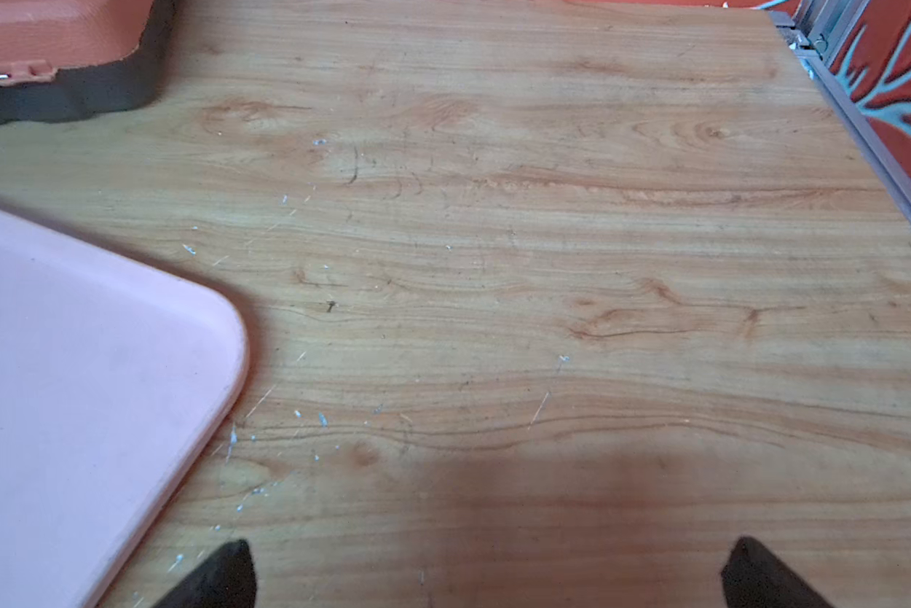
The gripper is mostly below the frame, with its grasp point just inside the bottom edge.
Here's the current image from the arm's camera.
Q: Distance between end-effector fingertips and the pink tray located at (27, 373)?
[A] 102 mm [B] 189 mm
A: [B]
